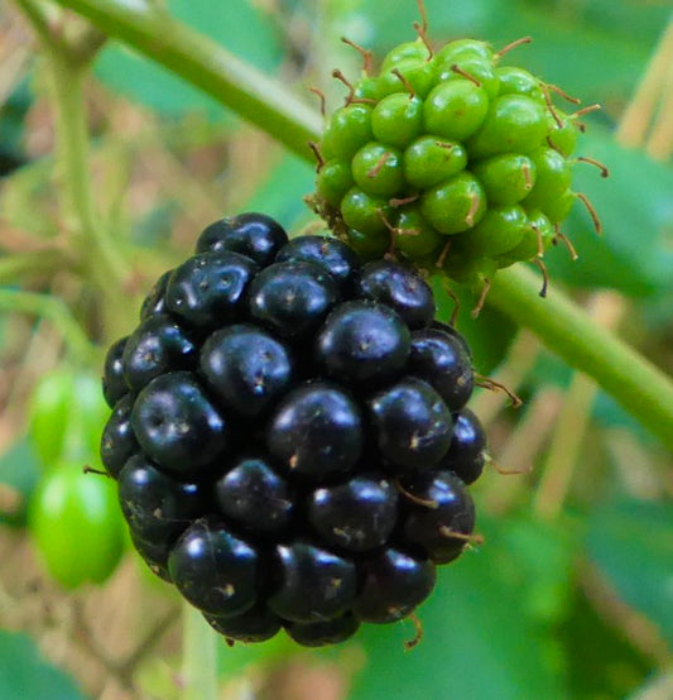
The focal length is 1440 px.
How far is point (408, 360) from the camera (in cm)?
7.4
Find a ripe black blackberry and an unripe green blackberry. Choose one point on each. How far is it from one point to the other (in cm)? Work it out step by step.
Ripe black blackberry: at (291, 434), depth ≈ 7.0 cm
Unripe green blackberry: at (448, 159), depth ≈ 7.6 cm
Gap in the image plane ≈ 1.6 cm
Depth gap = 7.6 - 7.0 = 0.6 cm
Total distance = √(gap in the image plane² + depth gap²) = √(1.6² + 0.6²) = 1.7 cm
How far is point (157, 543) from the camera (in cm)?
7.4
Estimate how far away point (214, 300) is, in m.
0.074
